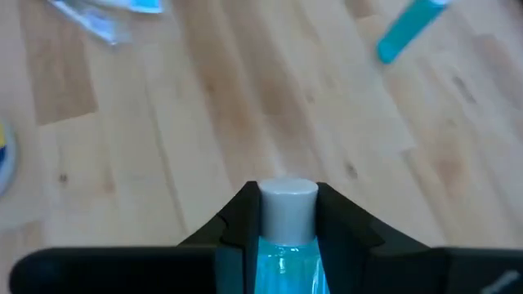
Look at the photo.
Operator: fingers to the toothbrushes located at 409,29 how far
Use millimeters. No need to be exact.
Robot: 214
